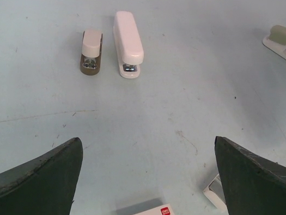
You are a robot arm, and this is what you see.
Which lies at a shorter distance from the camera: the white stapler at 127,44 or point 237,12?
white stapler at 127,44
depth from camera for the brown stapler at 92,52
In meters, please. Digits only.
0.302
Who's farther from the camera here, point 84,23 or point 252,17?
point 252,17
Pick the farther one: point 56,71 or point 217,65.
point 217,65
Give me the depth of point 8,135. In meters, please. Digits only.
0.262
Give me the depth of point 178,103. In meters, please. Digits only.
0.337
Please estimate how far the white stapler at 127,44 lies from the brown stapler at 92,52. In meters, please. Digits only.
0.048
